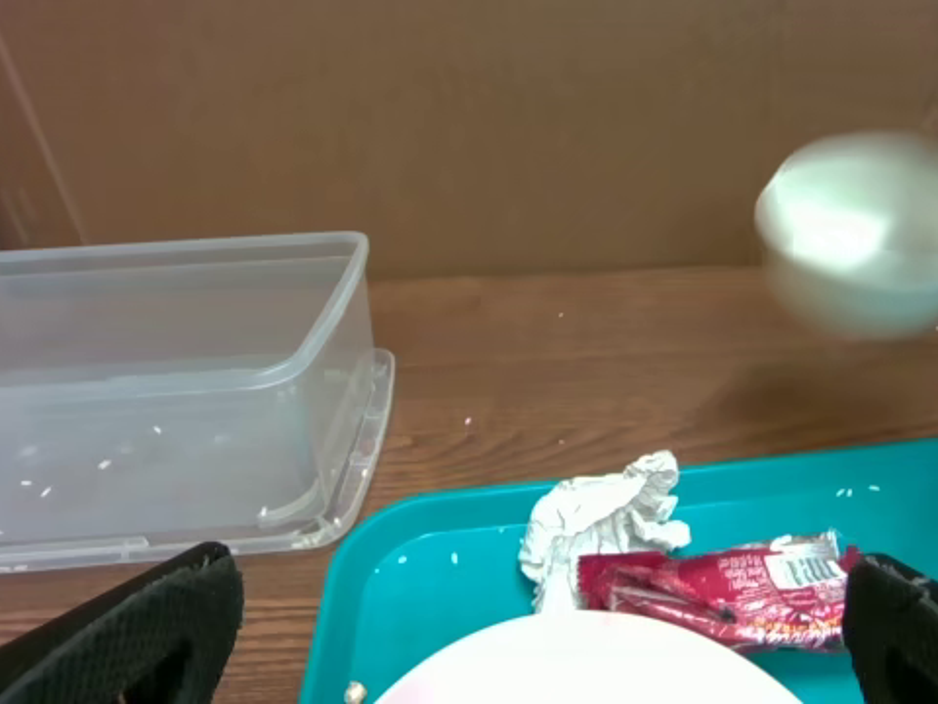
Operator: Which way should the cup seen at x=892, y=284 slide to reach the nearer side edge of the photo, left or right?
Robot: Right.
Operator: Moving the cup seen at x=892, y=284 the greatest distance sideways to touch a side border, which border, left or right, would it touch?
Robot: Left.
